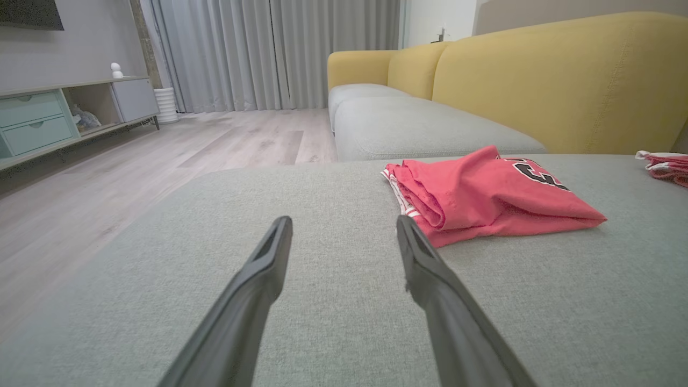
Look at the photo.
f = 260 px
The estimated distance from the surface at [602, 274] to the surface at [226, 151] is 1.988 meters.
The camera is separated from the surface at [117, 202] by 1.175 meters.
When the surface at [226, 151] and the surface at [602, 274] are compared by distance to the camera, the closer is the surface at [602, 274].
